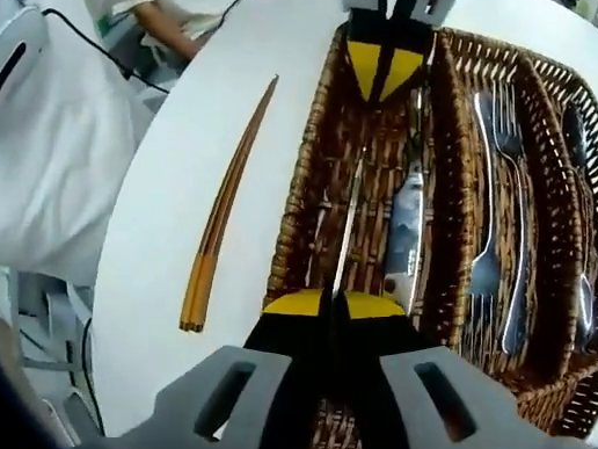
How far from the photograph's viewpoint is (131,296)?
18.2 centimetres

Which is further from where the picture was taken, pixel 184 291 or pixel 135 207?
pixel 135 207

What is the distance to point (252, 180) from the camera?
18.4cm

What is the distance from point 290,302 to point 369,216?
75mm

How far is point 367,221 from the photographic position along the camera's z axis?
146 mm

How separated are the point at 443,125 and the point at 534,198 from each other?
0.092 m

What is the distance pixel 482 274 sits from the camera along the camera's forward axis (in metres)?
0.121

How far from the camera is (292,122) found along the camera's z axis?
0.191 metres

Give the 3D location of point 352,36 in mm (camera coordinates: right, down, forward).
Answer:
(29, -110, 112)

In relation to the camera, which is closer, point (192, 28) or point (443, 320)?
point (443, 320)

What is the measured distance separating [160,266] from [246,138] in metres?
0.130

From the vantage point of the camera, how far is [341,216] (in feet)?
0.495

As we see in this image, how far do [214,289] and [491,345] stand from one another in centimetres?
19.2

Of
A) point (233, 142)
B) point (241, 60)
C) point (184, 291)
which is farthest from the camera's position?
point (241, 60)

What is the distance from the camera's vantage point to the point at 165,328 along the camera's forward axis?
167 mm

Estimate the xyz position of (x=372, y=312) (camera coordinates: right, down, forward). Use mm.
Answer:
(28, 36, 92)

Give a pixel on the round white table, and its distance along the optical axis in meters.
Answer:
(165, 159), 0.212 meters

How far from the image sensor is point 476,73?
14.2 cm
